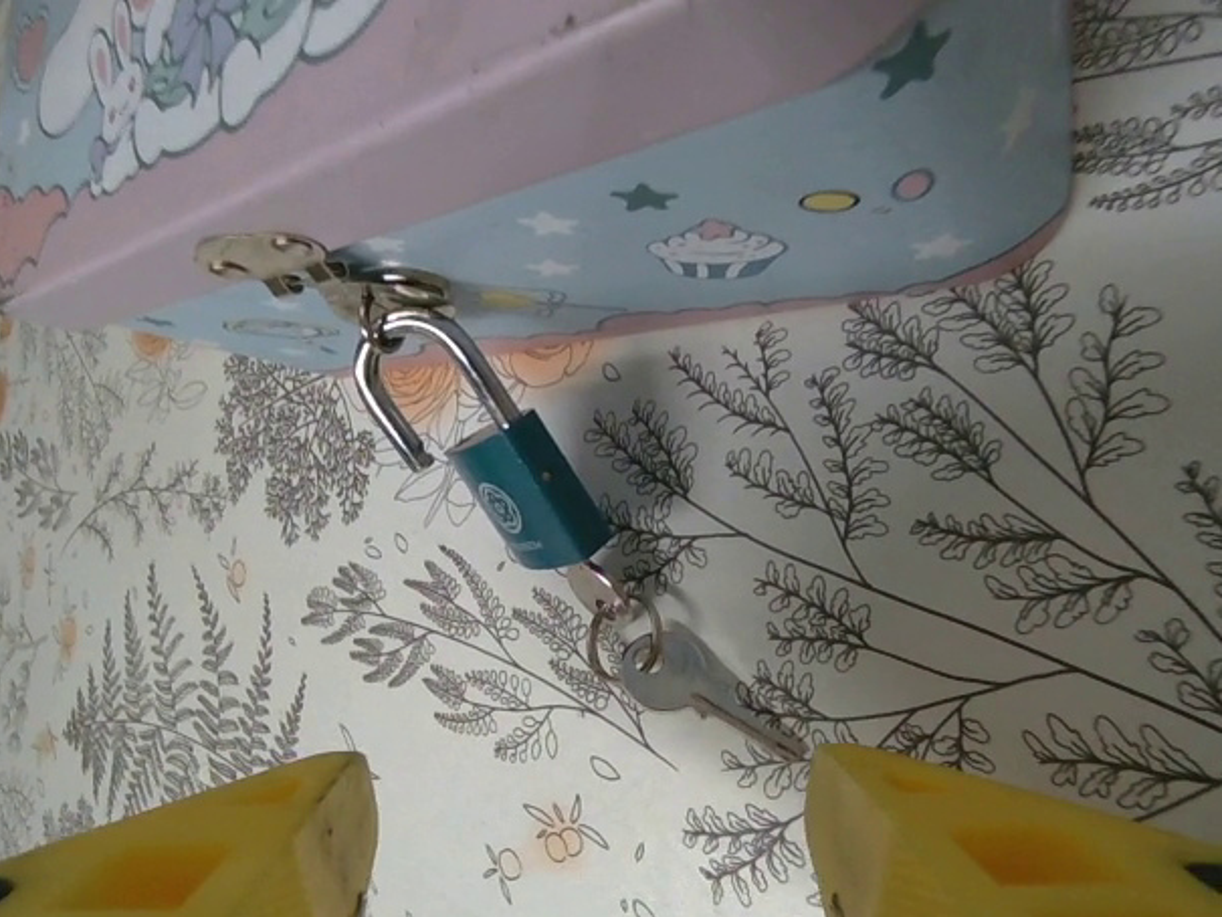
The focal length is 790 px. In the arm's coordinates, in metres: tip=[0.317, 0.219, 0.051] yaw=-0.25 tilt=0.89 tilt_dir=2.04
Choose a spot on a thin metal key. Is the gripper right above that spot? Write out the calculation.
Thin metal key: at (689, 677)
Where the gripper would land: (742, 747)
Error right in the image ≈ -0.008 m
Error up in the image ≈ 0.010 m
Image right, in the arm's axes = (cos(yaw), sin(yaw)) = (cos(-0.25), sin(-0.25)) = (0.969, -0.247)
Image up, in the arm's axes = (-sin(yaw), cos(yaw)) = (0.247, 0.969)
Move = error right × image right + error up × image up = -0.008 × (0.969, -0.247) + 0.010 × (0.247, 0.969) = (-0.005, 0.012) m
Goal = tip + move = (0.317, 0.219) + (-0.005, 0.012) = (0.312, 0.231) m
Distance to move = √((-0.005)² + 0.012²) = 0.013 m
Lined up (within 0.02 m)? 0.013 < 0.02, so yes
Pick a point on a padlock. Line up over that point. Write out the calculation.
Padlock: at (520, 475)
Where the gripper would land: (742, 747)
Error right in the image ≈ -0.021 m
Error up in the image ≈ 0.042 m
Image right, in the arm's axes = (cos(yaw), sin(yaw)) = (cos(-0.25), sin(-0.25)) = (0.969, -0.247)
Image up, in the arm's axes = (-sin(yaw), cos(yaw)) = (0.247, 0.969)
Move = error right × image right + error up × image up = -0.021 × (0.969, -0.247) + 0.042 × (0.247, 0.969) = (-0.010, 0.046) m
Goal = tip + move = (0.317, 0.219) + (-0.010, 0.046) = (0.307, 0.265) m
Distance to move = √((-0.010)² + 0.046²) = 0.047 m
Lined up before the move (within 0.02 m)? 0.047 ≥ 0.02, so no
